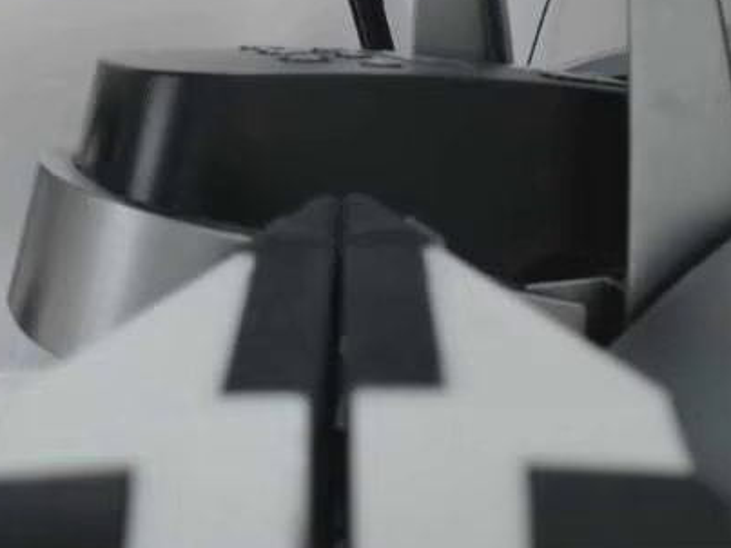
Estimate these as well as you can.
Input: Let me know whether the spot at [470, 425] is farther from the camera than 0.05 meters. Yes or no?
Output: yes
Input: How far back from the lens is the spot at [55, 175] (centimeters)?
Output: 19.0 centimeters
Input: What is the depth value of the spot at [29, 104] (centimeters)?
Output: 90.8 centimeters
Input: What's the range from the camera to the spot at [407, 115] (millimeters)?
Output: 189 millimeters
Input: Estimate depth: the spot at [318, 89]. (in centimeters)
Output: 18.2 centimeters
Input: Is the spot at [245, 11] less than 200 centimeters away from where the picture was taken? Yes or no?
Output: yes
